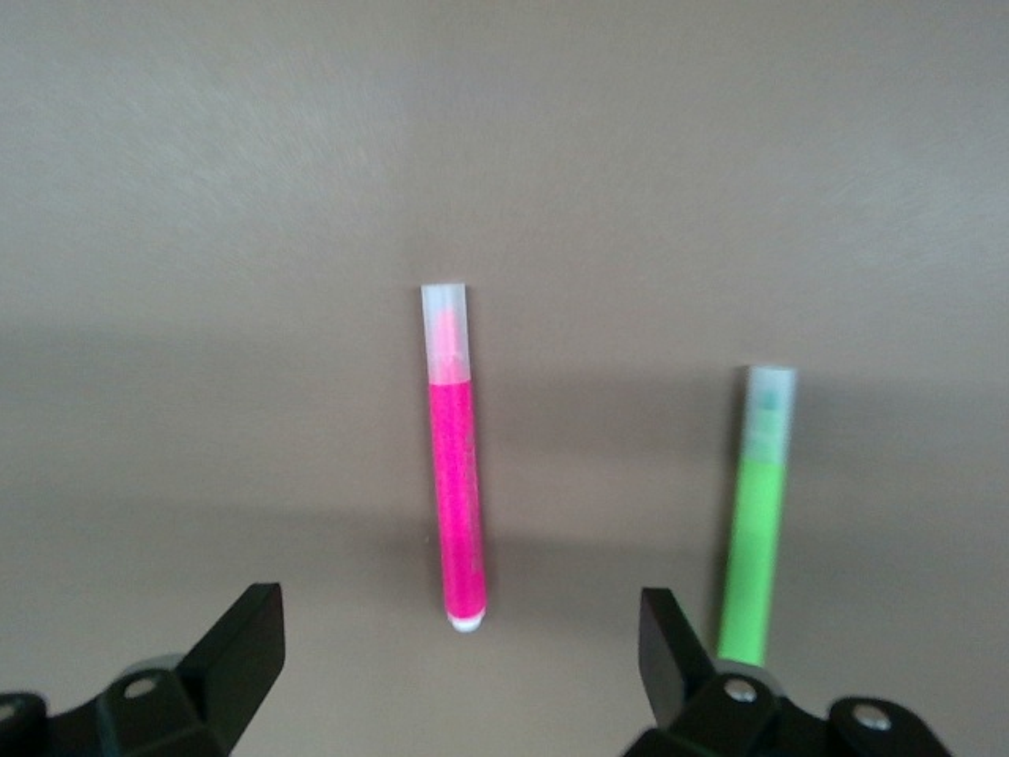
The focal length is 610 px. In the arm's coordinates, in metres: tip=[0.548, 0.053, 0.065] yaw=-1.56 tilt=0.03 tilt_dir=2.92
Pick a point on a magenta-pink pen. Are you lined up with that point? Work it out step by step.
Magenta-pink pen: at (450, 382)
Where the gripper would land: (478, 518)
Gap right in the image: about -0.009 m
Gap up in the image: about 0.052 m
Image right, in the arm's axes = (cos(yaw), sin(yaw)) = (cos(-1.56), sin(-1.56)) = (0.011, -1.000)
Image up, in the arm's axes = (-sin(yaw), cos(yaw)) = (1.000, 0.011)
Move = gap right * image right + gap up * image up = -0.009 * (0.011, -1.000) + 0.052 * (1.000, 0.011) = (0.052, 0.010) m
Goal = tip + move = (0.548, 0.053) + (0.052, 0.010) = (0.600, 0.063) m
Distance to move = sqrt(0.052^2 + 0.010^2) = 0.053 m
Lined up (within 0.02 m)? 0.053 >= 0.02, so no
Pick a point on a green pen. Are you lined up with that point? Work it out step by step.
Green pen: at (768, 385)
Where the gripper would land: (478, 518)
Gap right in the image: about 0.104 m
Gap up in the image: about 0.050 m
Image right, in the arm's axes = (cos(yaw), sin(yaw)) = (cos(-1.56), sin(-1.56)) = (0.011, -1.000)
Image up, in the arm's axes = (-sin(yaw), cos(yaw)) = (1.000, 0.011)
Move = gap right * image right + gap up * image up = 0.104 * (0.011, -1.000) + 0.050 * (1.000, 0.011) = (0.051, -0.103) m
Goal = tip + move = (0.548, 0.053) + (0.051, -0.103) = (0.599, -0.050) m
Distance to move = sqrt(0.051^2 + (-0.103)^2) = 0.115 m
Lined up (within 0.02 m)? 0.115 >= 0.02, so no
